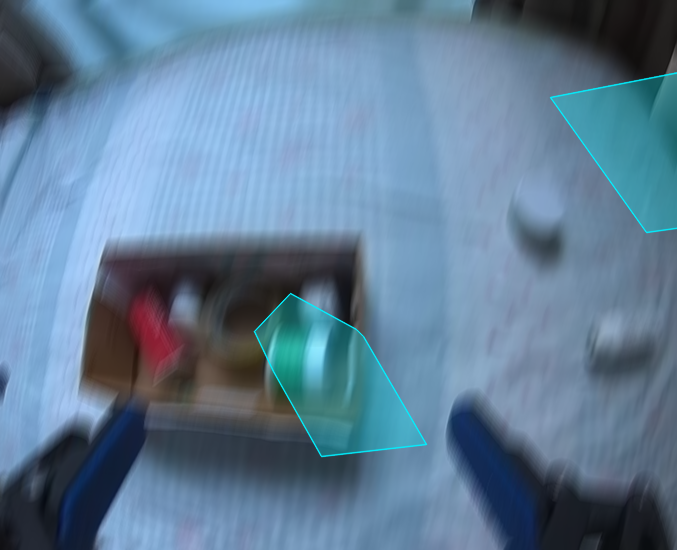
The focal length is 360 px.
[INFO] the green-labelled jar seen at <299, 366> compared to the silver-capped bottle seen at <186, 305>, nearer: the green-labelled jar
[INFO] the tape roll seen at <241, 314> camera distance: 16.2 inches
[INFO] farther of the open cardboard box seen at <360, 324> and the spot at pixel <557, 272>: the spot at pixel <557, 272>
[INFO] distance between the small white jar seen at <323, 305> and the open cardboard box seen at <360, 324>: 2.4 inches
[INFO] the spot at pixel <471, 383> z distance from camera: 13.9 inches
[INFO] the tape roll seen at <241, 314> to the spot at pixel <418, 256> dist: 8.7 inches
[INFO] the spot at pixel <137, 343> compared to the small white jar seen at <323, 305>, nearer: the small white jar seen at <323, 305>
